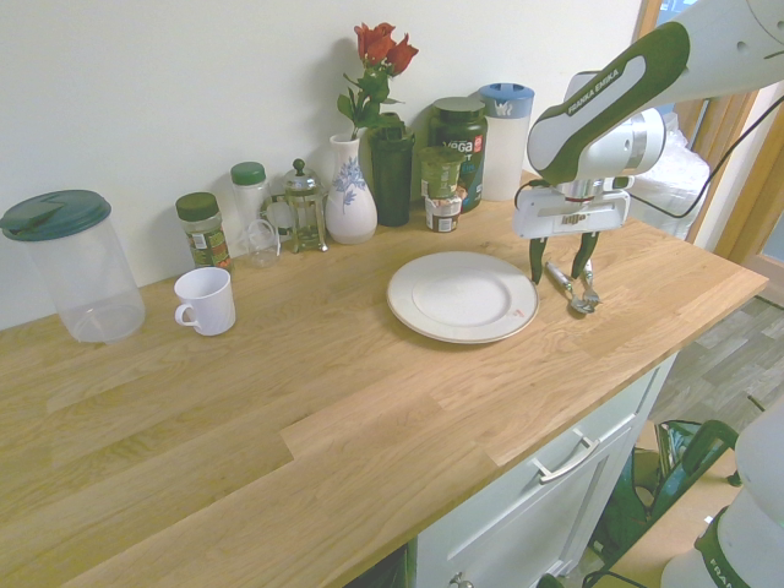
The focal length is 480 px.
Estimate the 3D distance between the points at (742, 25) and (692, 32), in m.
0.041
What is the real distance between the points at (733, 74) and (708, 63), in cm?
2.4
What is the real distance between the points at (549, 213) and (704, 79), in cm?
34.5
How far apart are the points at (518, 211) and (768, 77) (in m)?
0.376
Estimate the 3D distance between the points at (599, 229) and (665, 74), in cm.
38.7
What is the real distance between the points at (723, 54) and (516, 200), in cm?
36.4
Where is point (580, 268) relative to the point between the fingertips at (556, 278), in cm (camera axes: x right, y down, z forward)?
3.9, -1.7, -1.0
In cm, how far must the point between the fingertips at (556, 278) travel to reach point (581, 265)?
4.8
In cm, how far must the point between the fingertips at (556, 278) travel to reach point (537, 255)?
8.1
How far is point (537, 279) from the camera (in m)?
0.860
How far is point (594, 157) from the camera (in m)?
0.613
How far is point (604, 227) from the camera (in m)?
0.819
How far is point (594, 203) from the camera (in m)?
0.794
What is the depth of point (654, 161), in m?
0.637
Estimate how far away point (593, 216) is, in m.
0.803
